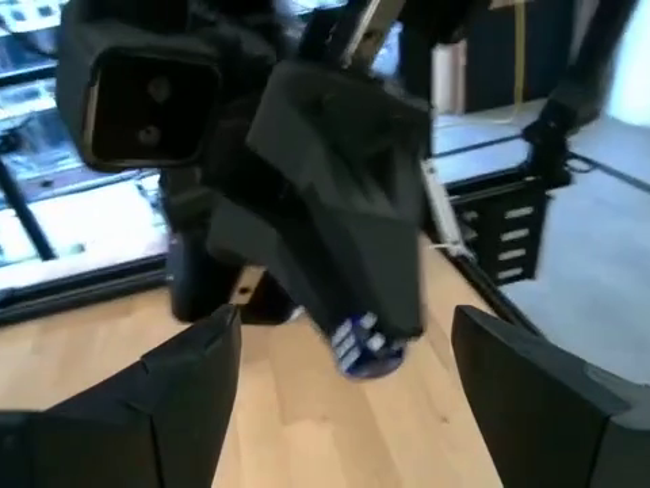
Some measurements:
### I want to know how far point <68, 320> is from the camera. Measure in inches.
26.5 inches

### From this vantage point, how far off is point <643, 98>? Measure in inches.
129.6 inches

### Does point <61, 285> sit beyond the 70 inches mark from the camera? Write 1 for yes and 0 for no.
0

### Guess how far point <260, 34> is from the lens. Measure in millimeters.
159 millimeters

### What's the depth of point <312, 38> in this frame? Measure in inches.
6.0 inches

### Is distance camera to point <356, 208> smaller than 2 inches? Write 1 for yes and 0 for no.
0

